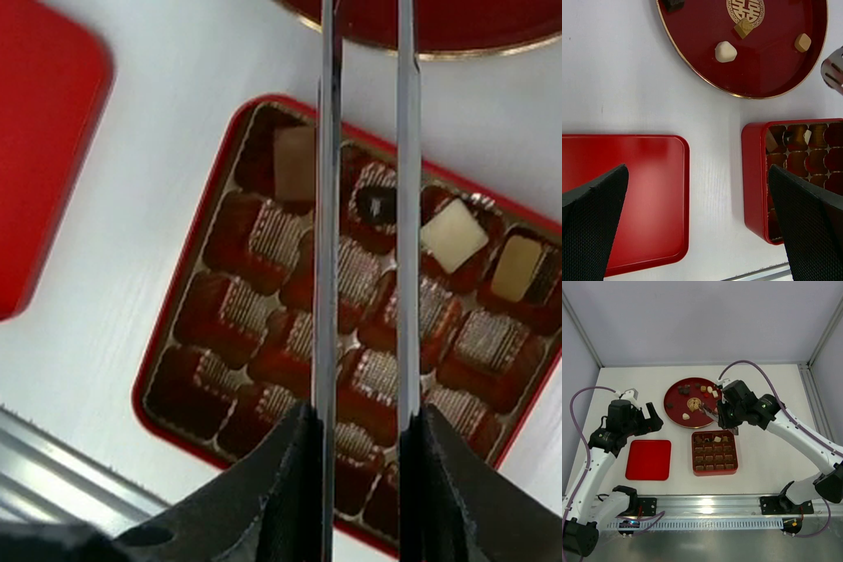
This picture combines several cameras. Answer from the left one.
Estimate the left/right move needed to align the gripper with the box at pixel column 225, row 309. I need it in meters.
Looks like 0.081 meters left.
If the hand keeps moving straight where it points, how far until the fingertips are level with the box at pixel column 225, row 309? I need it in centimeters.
Around 15.4 centimeters to go.
